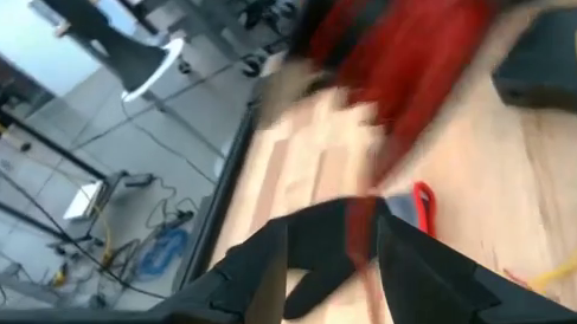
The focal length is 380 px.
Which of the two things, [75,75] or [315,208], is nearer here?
[315,208]

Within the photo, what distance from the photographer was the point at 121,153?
3.439 m

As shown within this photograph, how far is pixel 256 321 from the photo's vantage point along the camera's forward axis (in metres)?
0.062

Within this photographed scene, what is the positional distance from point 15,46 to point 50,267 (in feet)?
8.938

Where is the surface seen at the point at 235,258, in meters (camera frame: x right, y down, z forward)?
(-0.010, 0.019, 0.076)

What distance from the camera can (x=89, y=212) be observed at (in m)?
2.617

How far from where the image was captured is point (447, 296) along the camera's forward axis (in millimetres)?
65

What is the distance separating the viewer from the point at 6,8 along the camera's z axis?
158.14 inches

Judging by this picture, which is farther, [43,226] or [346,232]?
[43,226]

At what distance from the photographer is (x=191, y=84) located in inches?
136.46

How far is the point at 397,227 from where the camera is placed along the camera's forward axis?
0.303 ft

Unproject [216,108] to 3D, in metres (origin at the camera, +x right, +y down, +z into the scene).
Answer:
(-0.513, -0.384, 2.775)

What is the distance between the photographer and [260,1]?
2809 mm

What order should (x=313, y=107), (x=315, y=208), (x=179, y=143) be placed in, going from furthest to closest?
(x=179, y=143) > (x=313, y=107) > (x=315, y=208)

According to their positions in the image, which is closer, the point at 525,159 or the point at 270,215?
the point at 525,159

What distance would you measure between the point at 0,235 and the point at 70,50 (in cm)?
223.4

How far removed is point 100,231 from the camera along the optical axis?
8.550 feet

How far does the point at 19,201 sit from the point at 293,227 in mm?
3046

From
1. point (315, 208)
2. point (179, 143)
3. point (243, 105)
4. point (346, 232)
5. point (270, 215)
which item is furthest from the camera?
point (179, 143)

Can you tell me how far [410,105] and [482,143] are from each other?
27.7 cm

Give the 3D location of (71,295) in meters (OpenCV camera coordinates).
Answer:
(-1.315, 0.811, 2.354)

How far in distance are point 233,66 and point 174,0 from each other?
0.751 meters

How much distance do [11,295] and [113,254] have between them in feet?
1.914
